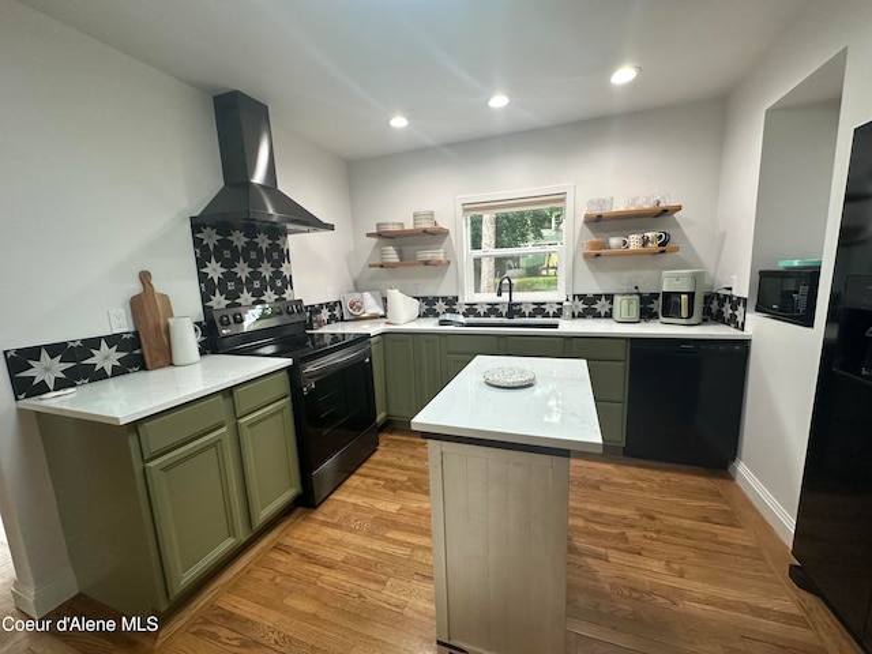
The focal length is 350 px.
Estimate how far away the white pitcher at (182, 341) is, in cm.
191.3
